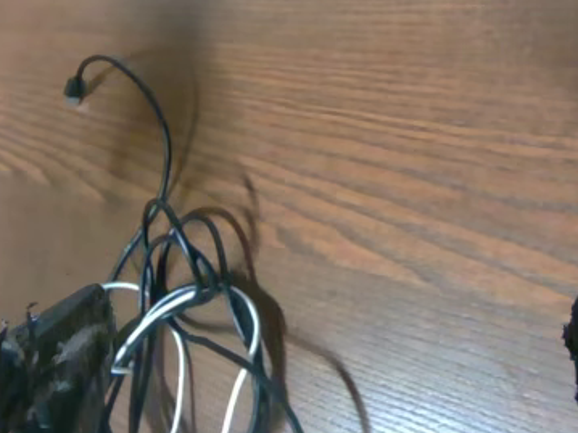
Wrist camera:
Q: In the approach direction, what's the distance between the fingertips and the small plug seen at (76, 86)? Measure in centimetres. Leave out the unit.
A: 35.3
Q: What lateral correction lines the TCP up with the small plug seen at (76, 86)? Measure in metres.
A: 0.220 to the left
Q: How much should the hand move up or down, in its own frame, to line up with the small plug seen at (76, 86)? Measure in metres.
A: 0.065 down
